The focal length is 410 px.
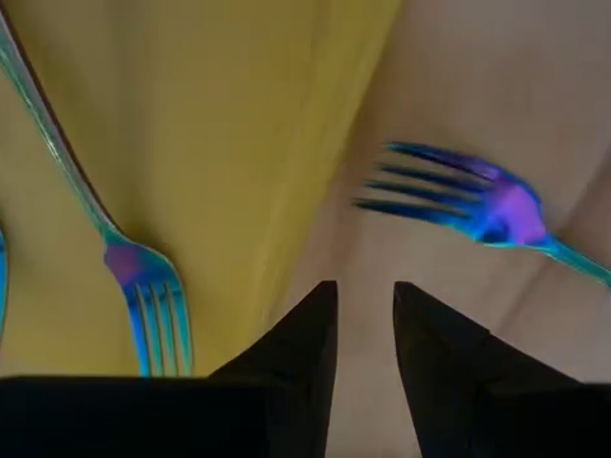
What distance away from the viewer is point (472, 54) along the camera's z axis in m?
0.107

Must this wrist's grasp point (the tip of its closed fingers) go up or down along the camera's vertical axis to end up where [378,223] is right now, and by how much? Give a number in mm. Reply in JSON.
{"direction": "up", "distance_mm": 22}

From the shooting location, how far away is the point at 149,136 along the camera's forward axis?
0.128 meters

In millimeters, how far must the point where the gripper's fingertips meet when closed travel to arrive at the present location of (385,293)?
47

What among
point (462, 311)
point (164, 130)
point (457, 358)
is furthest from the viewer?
point (462, 311)

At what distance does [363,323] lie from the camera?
16.3cm

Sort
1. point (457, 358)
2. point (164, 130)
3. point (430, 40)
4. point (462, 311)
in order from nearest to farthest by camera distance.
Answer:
point (457, 358), point (430, 40), point (164, 130), point (462, 311)

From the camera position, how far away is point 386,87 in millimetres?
114

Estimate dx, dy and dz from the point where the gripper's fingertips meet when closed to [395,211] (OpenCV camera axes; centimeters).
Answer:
(1.2, -2.6, 2.6)

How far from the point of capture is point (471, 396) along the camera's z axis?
0.202 feet

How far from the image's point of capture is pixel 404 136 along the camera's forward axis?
0.396 ft

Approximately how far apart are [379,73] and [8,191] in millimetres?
125

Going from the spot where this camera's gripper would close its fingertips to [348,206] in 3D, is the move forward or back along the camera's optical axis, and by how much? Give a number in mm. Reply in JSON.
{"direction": "forward", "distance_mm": 27}

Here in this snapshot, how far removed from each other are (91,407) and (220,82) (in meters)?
0.099

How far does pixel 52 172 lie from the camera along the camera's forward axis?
136 mm

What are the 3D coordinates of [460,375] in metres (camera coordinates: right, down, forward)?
(0.025, 0.024, 0.065)

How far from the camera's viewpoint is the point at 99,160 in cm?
13.3

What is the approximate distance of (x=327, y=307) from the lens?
0.087 metres

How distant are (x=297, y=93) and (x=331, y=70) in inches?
0.46

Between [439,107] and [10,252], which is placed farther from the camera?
[10,252]

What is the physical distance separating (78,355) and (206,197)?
0.101 meters

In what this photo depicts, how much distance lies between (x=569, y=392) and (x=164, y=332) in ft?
0.503

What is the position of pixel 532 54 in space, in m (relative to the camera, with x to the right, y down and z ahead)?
(0.061, -0.047, 0.105)

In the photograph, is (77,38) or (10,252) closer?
(77,38)

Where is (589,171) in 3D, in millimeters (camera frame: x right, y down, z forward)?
(88, -18, 121)

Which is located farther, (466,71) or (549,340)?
(549,340)

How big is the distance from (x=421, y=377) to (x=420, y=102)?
75 millimetres
